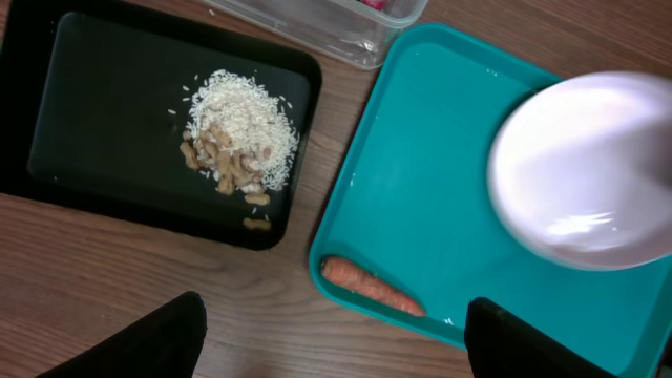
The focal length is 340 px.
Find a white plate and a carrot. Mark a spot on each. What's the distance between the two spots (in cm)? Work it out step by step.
White plate: at (580, 174), depth ≈ 36.9 cm
Carrot: at (341, 272), depth ≈ 33.3 cm
Offset across the image ≈ 27.8 cm
Depth offset = 36.9 - 33.3 = 3.6 cm
Total distance = √(offset across the image² + depth offset²) = √(27.8² + 3.6²) = 28.0 cm
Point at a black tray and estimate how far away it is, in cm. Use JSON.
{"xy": [101, 58], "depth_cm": 33.0}
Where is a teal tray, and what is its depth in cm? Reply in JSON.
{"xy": [412, 225], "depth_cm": 36.5}
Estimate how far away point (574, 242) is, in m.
0.371
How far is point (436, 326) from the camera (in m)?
0.366
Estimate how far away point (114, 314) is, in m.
0.343
